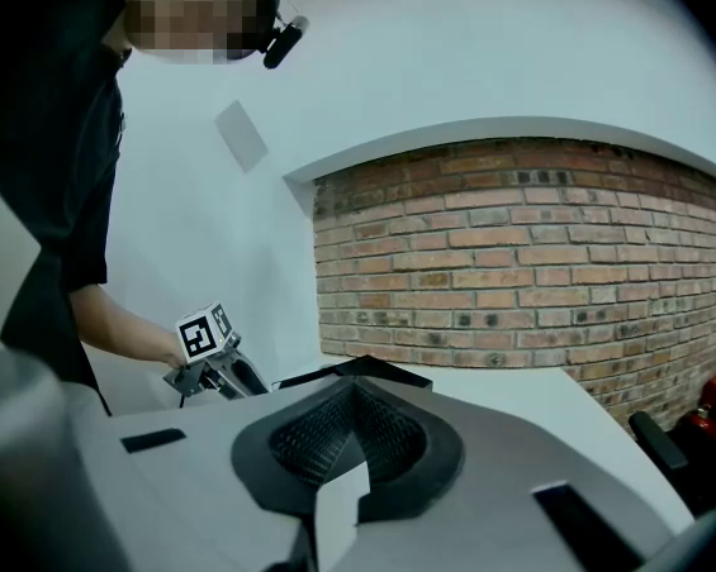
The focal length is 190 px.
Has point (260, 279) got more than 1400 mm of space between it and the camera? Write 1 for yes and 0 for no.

0

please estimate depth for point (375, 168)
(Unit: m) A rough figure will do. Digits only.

0.61

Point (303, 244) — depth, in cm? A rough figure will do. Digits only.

69

